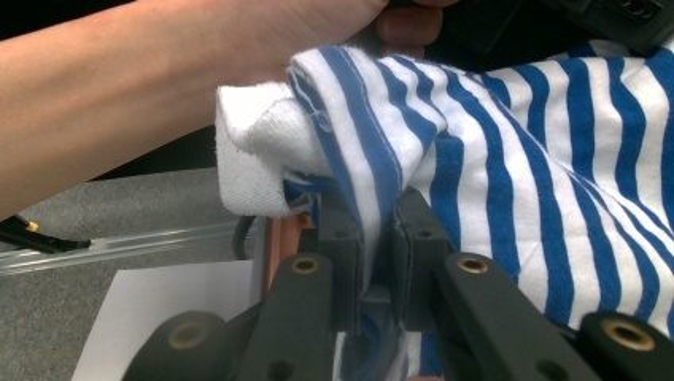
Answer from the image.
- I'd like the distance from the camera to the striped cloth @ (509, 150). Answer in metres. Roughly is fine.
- 0.11 m.
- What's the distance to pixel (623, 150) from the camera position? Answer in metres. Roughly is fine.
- 0.13 m.
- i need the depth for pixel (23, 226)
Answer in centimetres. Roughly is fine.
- 110 cm.
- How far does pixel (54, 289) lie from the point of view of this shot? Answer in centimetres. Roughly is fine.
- 101 cm.
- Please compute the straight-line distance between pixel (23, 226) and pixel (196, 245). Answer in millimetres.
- 549 mm.
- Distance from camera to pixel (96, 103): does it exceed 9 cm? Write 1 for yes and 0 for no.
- 1
